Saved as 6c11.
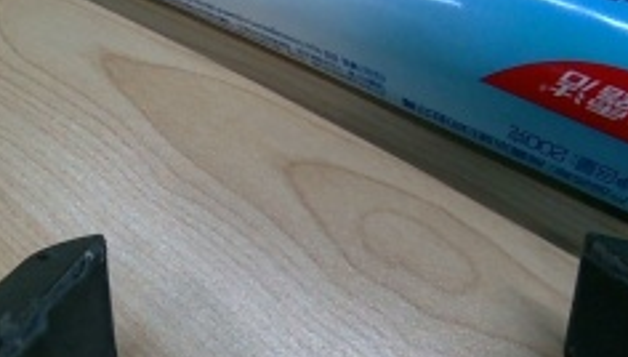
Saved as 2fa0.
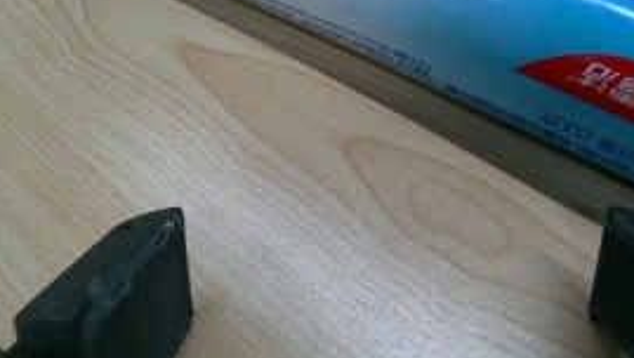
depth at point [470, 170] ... 12 centimetres
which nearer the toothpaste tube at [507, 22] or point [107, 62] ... the toothpaste tube at [507, 22]
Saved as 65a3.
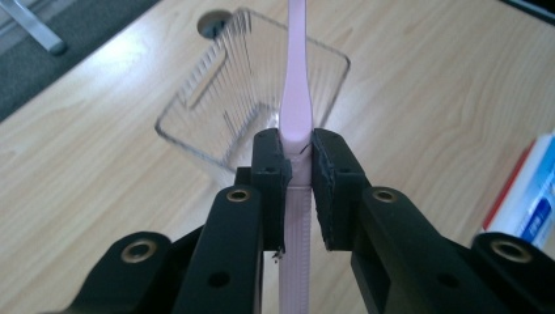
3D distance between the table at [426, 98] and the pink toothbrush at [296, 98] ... 25 centimetres
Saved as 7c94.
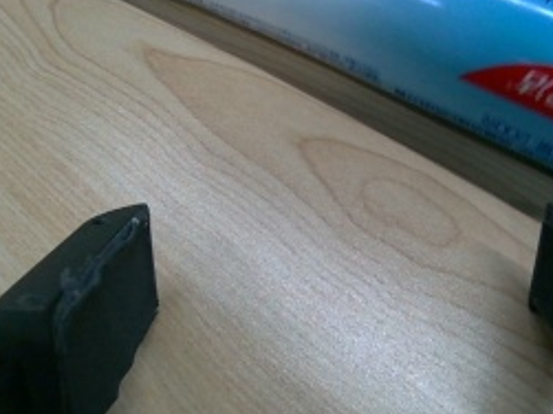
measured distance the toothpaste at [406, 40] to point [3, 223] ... 10 centimetres
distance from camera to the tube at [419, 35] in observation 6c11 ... 11 centimetres
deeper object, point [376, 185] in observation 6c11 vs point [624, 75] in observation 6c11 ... point [376, 185] in observation 6c11
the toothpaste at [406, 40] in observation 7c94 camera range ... 11 centimetres
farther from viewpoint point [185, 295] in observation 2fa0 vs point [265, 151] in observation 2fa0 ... point [265, 151] in observation 2fa0
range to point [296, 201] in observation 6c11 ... 12 centimetres
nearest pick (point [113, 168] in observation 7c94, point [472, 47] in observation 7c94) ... point [472, 47] in observation 7c94
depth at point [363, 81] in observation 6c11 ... 13 centimetres
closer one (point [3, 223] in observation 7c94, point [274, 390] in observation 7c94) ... point [274, 390] in observation 7c94
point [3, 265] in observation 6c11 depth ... 11 centimetres
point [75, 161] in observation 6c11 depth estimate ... 13 centimetres
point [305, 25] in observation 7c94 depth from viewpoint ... 12 centimetres
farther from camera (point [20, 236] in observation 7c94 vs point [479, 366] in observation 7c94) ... point [20, 236] in observation 7c94
